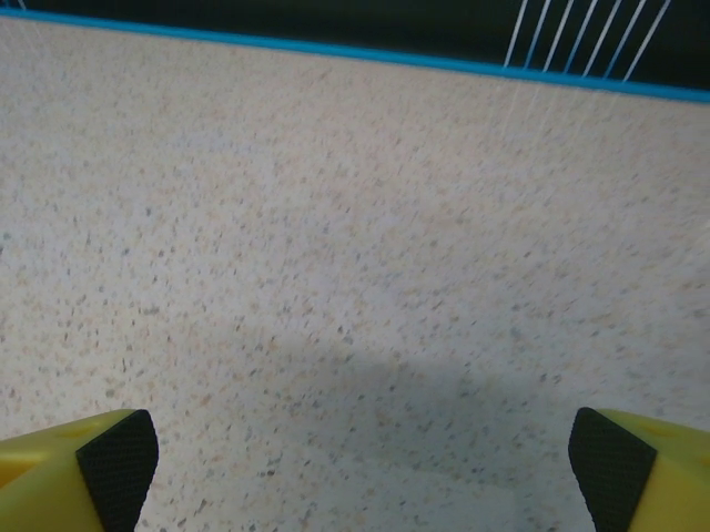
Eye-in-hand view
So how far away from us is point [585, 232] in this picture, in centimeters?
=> 26.5 cm
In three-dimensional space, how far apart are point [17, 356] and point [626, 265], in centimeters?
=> 32.4 cm
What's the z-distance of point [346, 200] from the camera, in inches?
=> 10.9 in
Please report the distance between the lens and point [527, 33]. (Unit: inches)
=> 14.8 in
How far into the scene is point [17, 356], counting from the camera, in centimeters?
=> 20.4 cm
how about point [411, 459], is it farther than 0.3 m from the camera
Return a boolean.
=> false
